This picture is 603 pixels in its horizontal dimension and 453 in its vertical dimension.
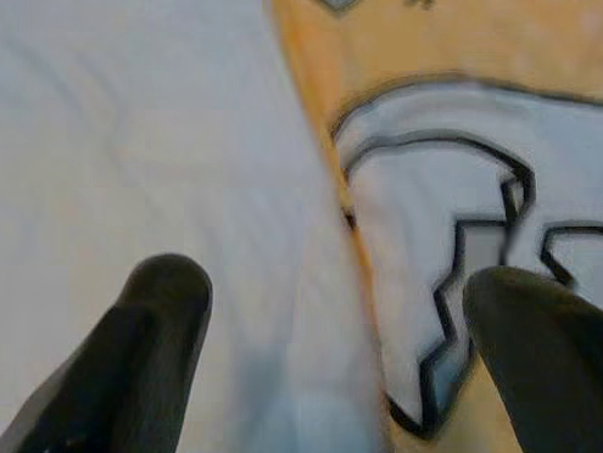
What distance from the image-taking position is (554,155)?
0.781 feet

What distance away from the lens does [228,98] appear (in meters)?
0.26

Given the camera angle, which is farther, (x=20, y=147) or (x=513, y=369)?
(x=20, y=147)

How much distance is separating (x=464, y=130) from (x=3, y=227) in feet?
0.70

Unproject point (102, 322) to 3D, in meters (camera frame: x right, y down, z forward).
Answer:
(-0.031, 0.015, 0.077)

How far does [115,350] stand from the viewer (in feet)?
0.22

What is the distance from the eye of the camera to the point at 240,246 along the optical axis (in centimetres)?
22.1

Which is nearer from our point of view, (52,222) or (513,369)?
(513,369)

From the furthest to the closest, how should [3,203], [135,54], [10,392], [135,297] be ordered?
[135,54]
[3,203]
[10,392]
[135,297]

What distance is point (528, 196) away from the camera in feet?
0.74

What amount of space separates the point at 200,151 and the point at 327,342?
0.365ft

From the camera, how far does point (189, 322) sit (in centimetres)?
9.1

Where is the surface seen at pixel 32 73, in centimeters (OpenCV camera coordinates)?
(-14.5, -8.2, 27.0)

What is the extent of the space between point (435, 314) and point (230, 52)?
180 millimetres

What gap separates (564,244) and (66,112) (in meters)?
0.25

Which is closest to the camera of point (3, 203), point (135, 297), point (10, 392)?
point (135, 297)

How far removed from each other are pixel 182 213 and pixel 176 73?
3.51 inches

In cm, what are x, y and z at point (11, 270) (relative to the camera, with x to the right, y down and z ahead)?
(-12.2, 1.9, 20.9)

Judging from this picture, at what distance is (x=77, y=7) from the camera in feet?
0.98

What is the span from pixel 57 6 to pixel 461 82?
23.7 cm

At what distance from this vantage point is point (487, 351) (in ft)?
0.32

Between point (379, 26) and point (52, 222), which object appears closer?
point (52, 222)

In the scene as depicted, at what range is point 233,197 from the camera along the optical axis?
0.23 m
